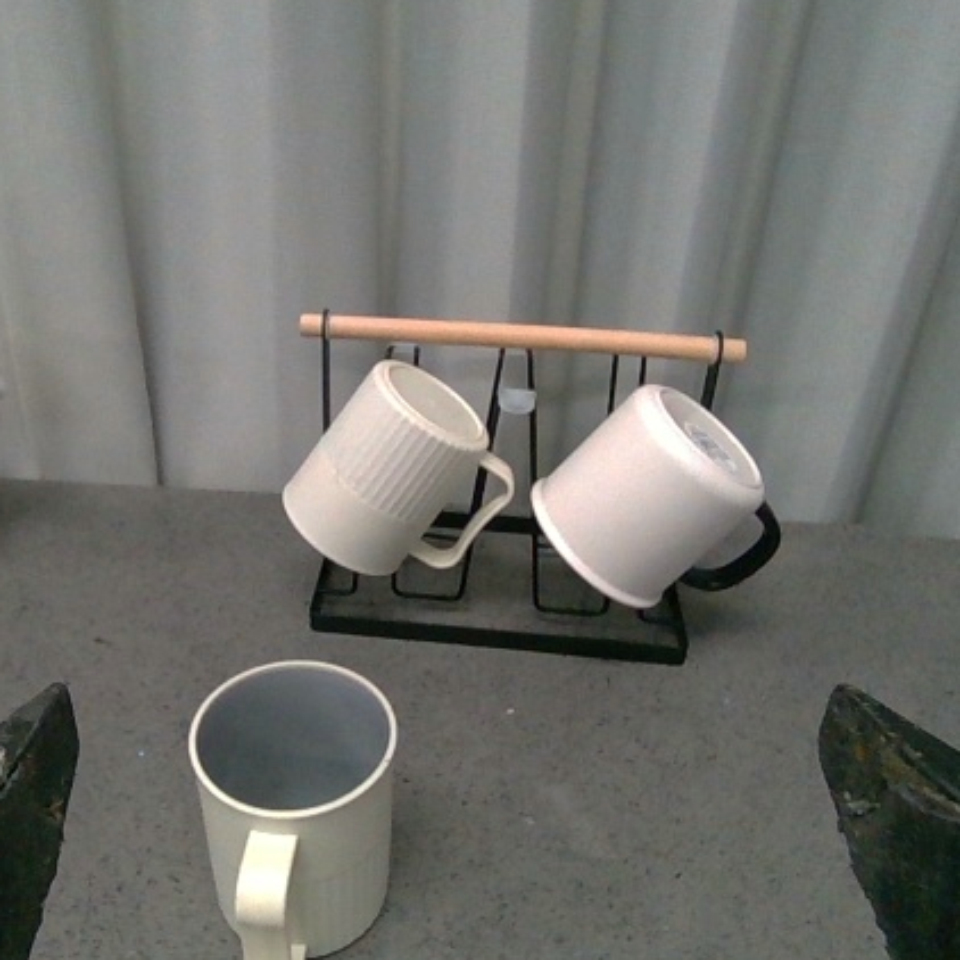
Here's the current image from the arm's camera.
The width of the cup is 7.2 cm.
The cup sits 32.2 cm from the camera.
From the lens, the black rack is about 57.6 cm away.
The longest measurement of the cup is around 12.1 cm.
